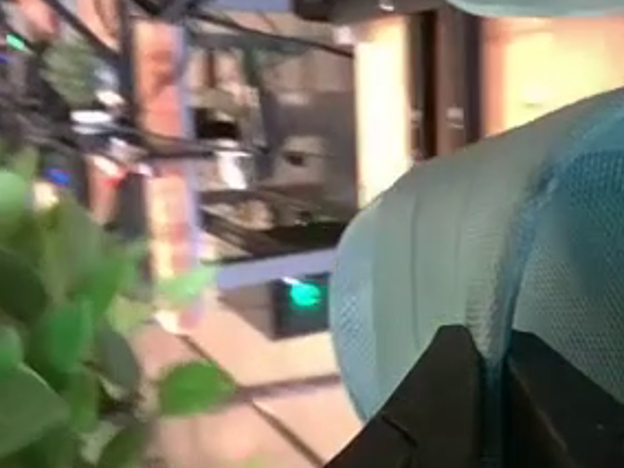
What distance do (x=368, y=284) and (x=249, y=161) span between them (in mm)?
2370

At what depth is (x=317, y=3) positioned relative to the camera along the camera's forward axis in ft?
1.91

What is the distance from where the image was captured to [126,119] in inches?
58.84

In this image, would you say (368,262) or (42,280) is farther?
(42,280)

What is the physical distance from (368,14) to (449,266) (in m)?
0.48

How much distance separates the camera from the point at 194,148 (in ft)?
4.70

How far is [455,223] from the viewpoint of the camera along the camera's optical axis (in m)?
0.12

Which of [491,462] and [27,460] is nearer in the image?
[491,462]

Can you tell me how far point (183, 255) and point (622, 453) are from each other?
1.47m

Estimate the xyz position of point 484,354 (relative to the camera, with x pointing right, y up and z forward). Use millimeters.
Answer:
(23, -16, 93)

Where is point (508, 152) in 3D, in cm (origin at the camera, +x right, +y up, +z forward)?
(3.2, 1.3, 11.4)

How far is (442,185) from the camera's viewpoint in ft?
0.43

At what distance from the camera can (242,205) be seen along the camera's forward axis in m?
2.50

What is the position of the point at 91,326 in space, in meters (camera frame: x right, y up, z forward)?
(-0.071, -0.031, 0.251)

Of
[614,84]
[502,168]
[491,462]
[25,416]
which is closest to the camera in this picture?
[491,462]

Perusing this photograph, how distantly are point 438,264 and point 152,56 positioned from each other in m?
1.46

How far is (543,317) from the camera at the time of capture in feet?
0.44

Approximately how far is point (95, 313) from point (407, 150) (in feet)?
1.39

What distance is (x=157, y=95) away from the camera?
1.50 m

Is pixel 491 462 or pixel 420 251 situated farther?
pixel 420 251

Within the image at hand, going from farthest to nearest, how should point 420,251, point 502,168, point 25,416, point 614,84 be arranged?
1. point 614,84
2. point 25,416
3. point 420,251
4. point 502,168

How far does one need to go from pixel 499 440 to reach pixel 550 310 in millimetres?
52

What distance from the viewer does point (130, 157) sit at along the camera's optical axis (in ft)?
4.71
